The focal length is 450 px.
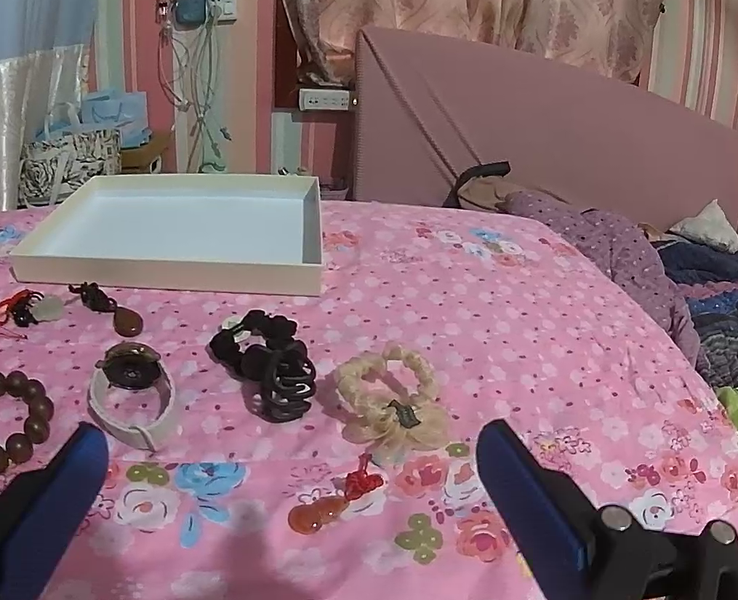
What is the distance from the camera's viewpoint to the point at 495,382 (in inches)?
13.66

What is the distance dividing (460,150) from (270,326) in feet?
3.546

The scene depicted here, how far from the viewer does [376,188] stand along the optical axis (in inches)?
49.26

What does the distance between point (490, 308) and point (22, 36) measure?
34.92 inches

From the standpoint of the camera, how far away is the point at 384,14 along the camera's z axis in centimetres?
111.0

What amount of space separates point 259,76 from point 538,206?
2.791ft

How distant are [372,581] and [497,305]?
0.983ft

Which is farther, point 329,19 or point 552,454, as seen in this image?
point 329,19

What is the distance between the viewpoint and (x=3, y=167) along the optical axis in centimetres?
59.1

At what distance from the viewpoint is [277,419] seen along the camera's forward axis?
0.934 ft

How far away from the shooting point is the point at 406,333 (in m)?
0.386

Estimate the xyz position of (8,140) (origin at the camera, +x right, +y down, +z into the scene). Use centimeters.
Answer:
(-64.2, -29.6, 58.0)

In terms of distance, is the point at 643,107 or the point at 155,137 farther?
the point at 643,107

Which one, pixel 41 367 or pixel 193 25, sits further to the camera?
pixel 193 25

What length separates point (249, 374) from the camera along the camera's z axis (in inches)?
11.97

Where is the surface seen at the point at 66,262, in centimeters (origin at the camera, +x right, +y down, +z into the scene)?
(-29.3, -3.6, 36.5)

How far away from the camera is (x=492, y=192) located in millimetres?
1257

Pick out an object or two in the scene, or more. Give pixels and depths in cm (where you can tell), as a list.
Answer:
- orange gourd charm [326, 513]: 23.3 cm
- cream scrunchie [387, 397]
- black scrunchie [253, 346]
